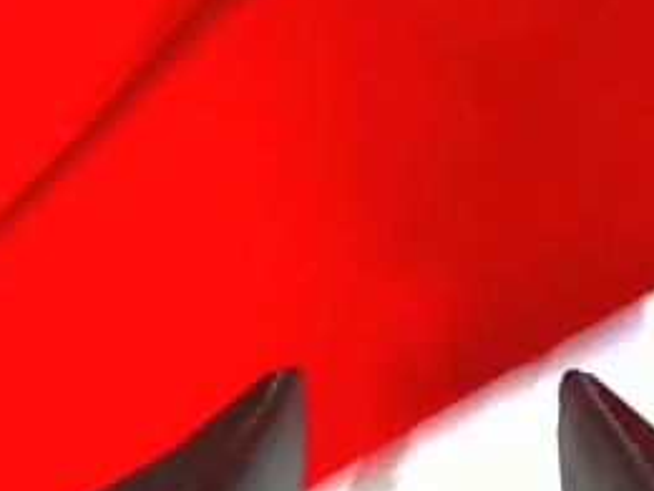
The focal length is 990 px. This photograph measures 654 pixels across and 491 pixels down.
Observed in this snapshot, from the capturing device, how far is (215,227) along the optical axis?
7.51 inches

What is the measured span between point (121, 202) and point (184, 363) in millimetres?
36

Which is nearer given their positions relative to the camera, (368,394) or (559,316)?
(559,316)

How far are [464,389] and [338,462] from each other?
0.034 metres

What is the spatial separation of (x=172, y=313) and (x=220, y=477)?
103 mm

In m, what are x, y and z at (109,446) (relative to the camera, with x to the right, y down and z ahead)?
(-0.048, 0.045, 0.226)

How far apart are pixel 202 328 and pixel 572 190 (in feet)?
0.266

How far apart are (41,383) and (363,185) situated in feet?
0.310

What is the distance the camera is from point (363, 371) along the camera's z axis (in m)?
0.192

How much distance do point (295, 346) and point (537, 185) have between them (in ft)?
0.196

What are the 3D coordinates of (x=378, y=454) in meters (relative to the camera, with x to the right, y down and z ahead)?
(0.011, 0.043, 0.201)

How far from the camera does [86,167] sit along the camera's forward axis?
0.643 feet

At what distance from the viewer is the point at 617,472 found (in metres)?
0.104

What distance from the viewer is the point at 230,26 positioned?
17.2cm

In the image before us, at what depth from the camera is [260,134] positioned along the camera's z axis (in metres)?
0.179

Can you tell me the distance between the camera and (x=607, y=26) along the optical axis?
149 millimetres

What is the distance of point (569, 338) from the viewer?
0.174 meters

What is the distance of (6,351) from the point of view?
22.5cm

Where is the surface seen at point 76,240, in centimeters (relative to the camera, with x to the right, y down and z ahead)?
(-4.9, -0.1, 20.4)
